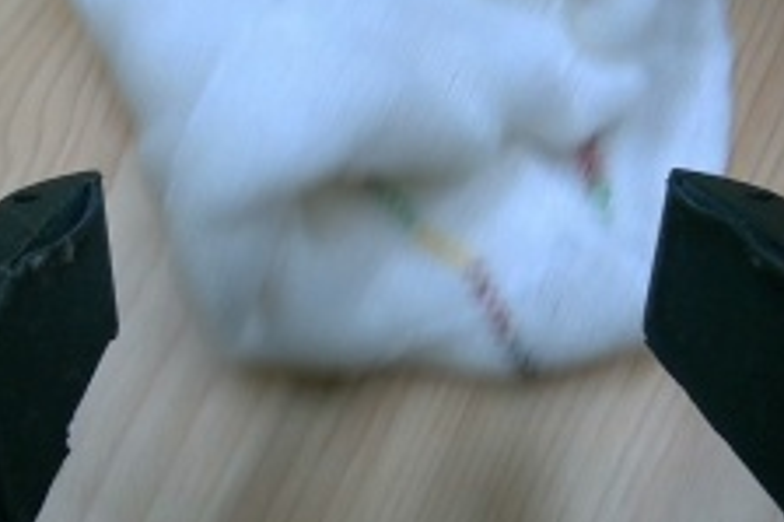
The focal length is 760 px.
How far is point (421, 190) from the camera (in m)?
0.133
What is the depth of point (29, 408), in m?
0.075
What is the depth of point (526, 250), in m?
0.132
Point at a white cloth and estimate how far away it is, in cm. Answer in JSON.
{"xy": [470, 162], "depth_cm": 13.4}
